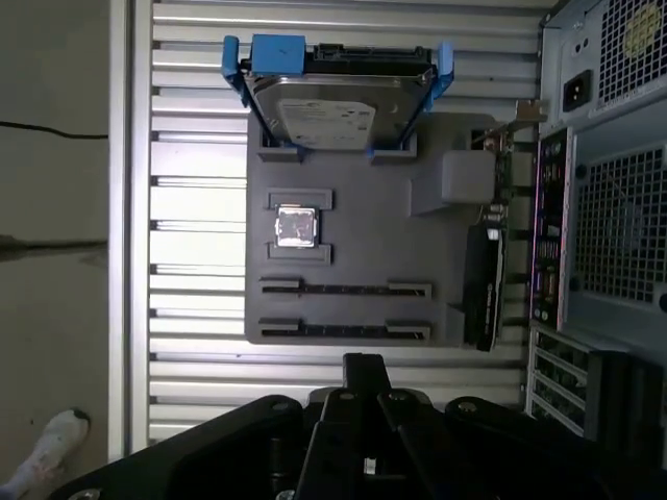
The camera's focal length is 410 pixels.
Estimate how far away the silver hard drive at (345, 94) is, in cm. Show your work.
True span ~ 11.3 cm
Endpoints: (234, 89), (435, 99)
Span in pixels = sqrt((435 - 234)**2 + (99 - 89)**2) = 201 px
Distance = focal length * true span / span in pixels = 410 * 11.3 / 201 = 23.0 cm
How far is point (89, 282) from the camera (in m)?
1.156
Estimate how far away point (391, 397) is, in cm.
11.6
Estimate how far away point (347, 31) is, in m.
0.360
